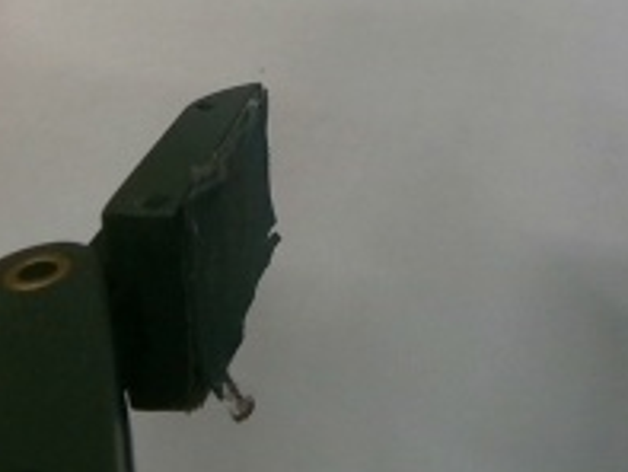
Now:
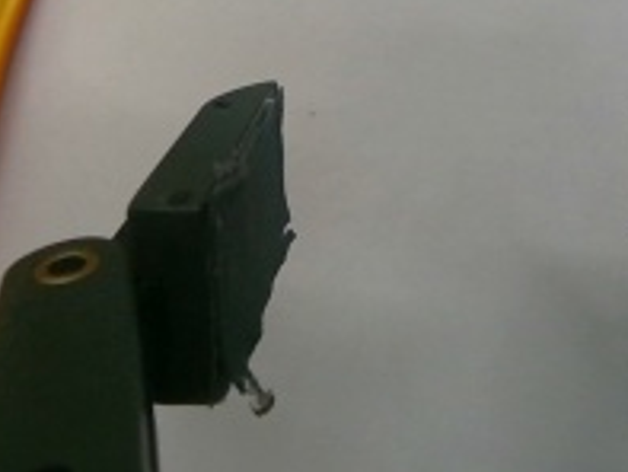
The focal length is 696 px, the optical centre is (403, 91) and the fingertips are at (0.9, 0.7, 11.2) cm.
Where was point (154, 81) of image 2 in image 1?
[101, 37]
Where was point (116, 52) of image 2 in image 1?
[60, 6]
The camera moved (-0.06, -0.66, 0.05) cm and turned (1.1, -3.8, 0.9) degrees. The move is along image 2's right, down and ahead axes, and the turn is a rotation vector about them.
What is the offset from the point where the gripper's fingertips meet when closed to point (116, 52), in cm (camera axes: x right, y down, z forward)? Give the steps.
Match in image 1: (60, 6)
Lens distortion: small
With the camera's turn undone = (60, 6) rotated by (-1.1, 3.8, -0.9) degrees = (115, 27)
Disparity in y = 27 − 52 = -25 px
Pixels from centre = 27 − 91 = -64 px
Depth = (focal length × move down − pixels from centre × move ahead) ÷ disparity = (696 × (-0.66) − (-64) × 0.05) ÷ (-25) = (-459.36 − (-3.2)) ÷ (-25) = -456.16 ÷ (-25) = 18.2 cm
Right of the camera = (x − centre x) × depth ÷ focal length = (116 − 403) × 18.2 ÷ 696 = -7.5 cm
Down from the camera = (y − centre y) × depth ÷ focal length = (52 − 91) × 18.2 ÷ 696 = -1.0 cm
Offset = (right, down, depth) − fingertips = (-7.5, -1.0, 18.2) − (0.9, 0.7, 11.2) = (-8.4, -1.7, 7.0) cm
Between the fingers? no
